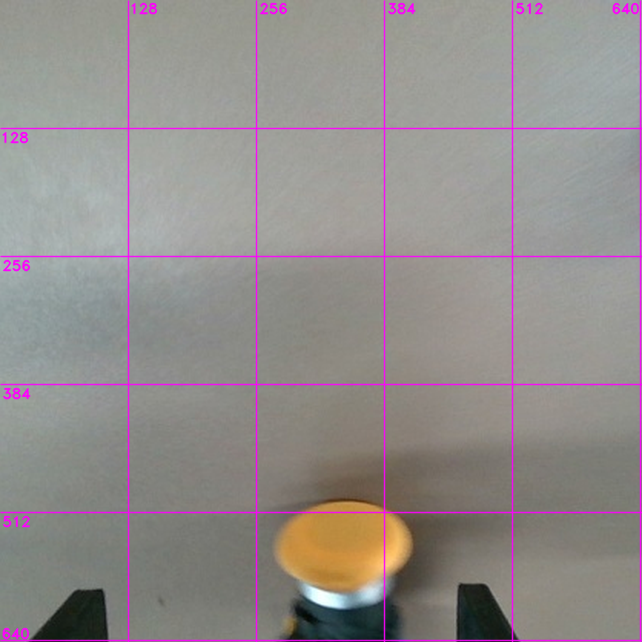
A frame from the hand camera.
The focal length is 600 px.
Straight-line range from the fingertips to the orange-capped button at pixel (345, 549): 2 cm.
